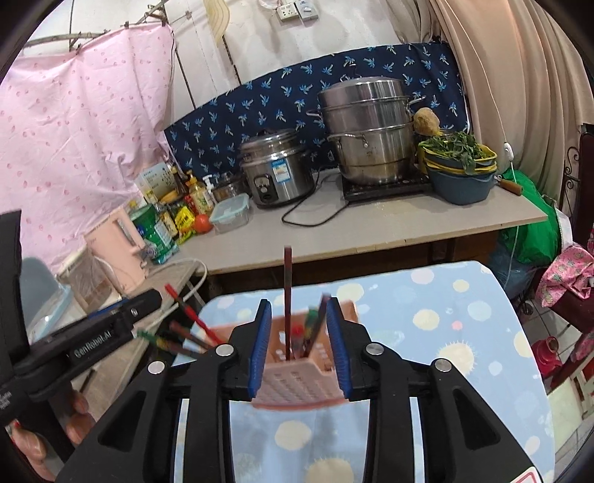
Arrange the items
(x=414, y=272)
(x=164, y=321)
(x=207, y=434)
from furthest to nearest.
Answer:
(x=164, y=321), (x=414, y=272), (x=207, y=434)

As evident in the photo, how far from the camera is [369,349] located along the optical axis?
0.076m

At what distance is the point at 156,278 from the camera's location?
0.607 m

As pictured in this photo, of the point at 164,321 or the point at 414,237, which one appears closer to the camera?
the point at 414,237

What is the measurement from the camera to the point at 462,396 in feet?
0.157

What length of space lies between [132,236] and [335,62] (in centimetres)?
98.8

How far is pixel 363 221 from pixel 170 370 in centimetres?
58.2

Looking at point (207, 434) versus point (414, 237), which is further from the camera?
point (414, 237)

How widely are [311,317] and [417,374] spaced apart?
10.2cm

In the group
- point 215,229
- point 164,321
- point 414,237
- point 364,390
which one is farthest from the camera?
point 215,229

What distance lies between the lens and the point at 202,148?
3.336 feet

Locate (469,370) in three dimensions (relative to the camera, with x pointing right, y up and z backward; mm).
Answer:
(244, -172, -226)

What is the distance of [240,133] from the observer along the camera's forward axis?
0.952m

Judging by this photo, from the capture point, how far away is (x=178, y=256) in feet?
2.477

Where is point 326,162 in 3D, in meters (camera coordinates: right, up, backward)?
(0.128, 0.406, -1.020)

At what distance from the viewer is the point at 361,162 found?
2.018 feet

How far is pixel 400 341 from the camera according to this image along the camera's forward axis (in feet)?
1.043

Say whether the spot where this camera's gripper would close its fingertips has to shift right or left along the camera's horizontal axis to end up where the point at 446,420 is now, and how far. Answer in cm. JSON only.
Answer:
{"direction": "right", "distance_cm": 4.1}

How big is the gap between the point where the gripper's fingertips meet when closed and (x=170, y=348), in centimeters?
13.3

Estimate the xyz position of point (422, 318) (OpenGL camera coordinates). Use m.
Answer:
(0.209, -0.116, -0.336)

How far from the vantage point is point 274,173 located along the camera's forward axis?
2.430 feet

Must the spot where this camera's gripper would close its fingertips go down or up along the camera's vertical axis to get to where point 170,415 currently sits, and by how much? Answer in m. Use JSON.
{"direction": "down", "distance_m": 0.020}

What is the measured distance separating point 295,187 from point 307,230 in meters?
0.229

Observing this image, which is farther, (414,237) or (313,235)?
(313,235)

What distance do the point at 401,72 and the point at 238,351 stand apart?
3.548 ft

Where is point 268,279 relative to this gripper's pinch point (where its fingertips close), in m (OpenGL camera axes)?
(-0.092, -0.055, -0.557)

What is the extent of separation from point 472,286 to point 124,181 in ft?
4.075
